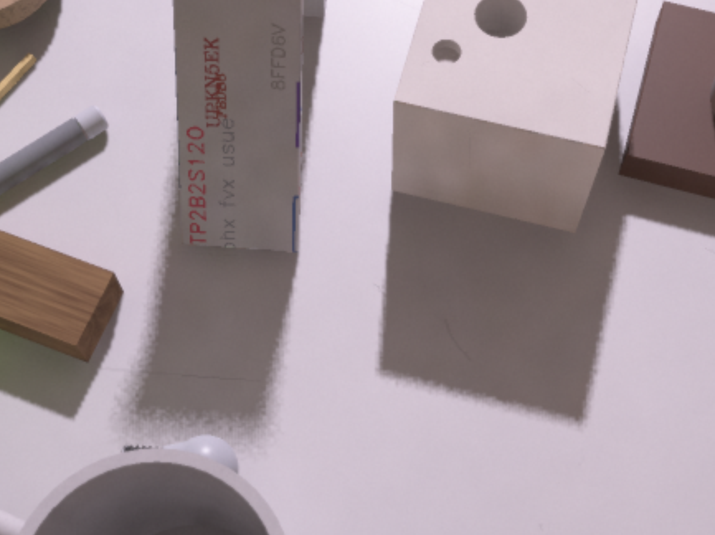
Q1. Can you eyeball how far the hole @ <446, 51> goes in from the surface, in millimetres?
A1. 5 millimeters

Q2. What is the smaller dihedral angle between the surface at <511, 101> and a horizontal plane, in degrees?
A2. 0 deg

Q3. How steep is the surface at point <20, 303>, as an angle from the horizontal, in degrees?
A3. 0 deg

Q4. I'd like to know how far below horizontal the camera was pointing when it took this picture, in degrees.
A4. 66 deg

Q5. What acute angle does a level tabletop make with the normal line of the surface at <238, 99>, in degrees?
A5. 40 deg

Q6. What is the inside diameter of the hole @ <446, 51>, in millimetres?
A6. 10 millimeters

